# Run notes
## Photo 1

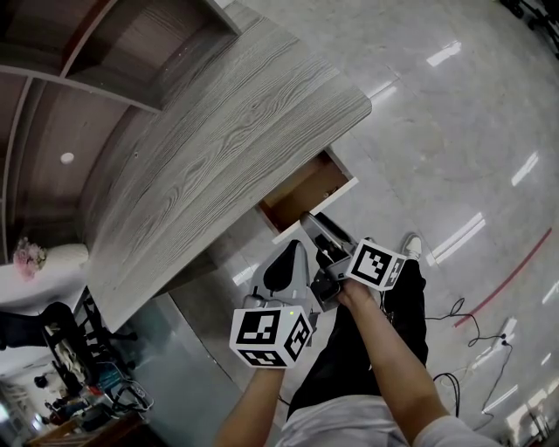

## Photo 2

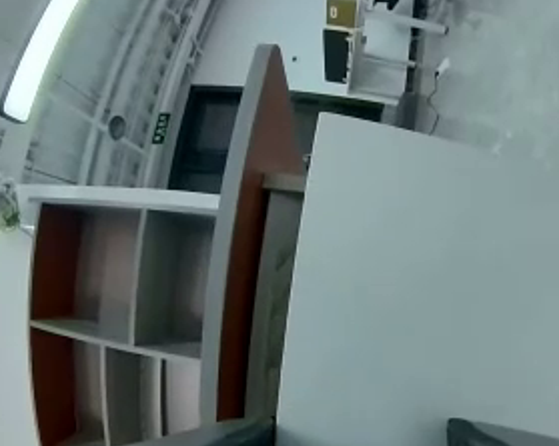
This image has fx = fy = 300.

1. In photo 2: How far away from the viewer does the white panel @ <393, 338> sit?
85 mm.
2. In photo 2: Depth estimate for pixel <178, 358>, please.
486 mm.
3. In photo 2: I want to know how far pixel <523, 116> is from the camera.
908 mm.
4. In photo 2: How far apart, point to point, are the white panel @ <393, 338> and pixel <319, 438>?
43 mm.
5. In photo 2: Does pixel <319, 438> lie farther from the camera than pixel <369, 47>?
No.
